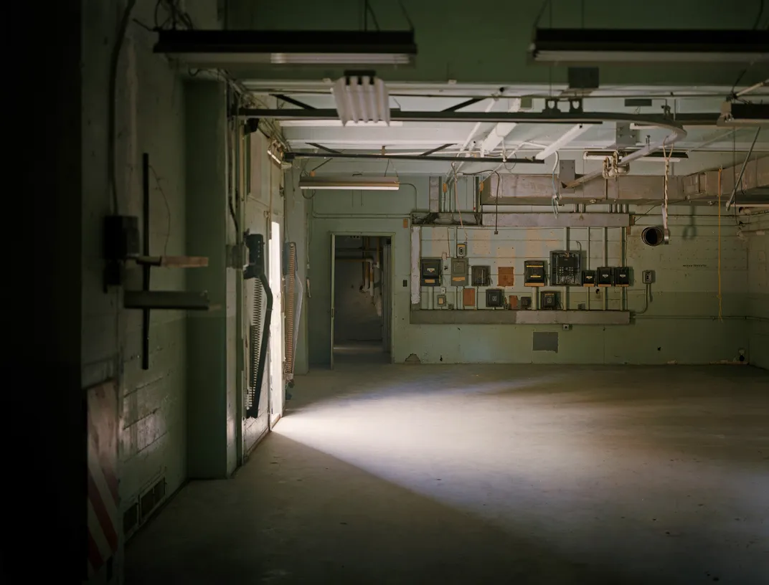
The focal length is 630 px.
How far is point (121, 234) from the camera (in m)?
2.613
